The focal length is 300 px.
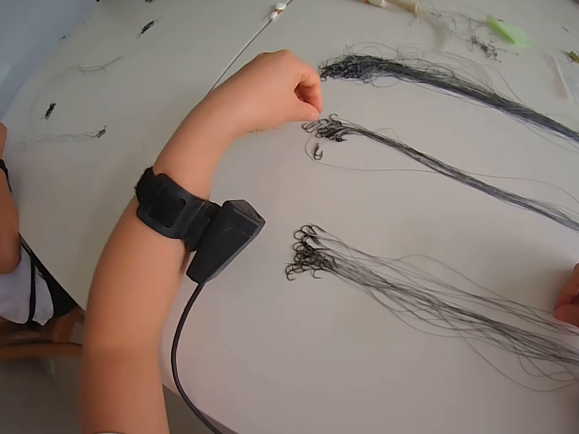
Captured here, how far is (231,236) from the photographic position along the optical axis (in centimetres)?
21.6

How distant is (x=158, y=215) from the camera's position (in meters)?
0.196

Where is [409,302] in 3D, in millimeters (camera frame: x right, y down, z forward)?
(96, 69, 224)

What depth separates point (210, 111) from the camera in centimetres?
20.0

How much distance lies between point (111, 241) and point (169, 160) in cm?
7.8

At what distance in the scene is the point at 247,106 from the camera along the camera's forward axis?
21.4cm

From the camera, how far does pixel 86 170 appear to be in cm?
37.5

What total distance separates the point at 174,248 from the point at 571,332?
357mm

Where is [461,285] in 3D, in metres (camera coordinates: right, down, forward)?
(0.142, 0.056, 0.219)

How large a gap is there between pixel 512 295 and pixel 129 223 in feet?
1.037

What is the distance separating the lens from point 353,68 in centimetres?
32.4

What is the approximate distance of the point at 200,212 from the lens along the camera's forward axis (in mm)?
219

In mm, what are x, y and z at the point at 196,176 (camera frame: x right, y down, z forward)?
(-66, -29, 206)

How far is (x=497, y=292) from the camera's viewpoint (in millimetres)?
208

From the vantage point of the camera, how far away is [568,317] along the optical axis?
0.529ft

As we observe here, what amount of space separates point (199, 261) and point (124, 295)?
67mm
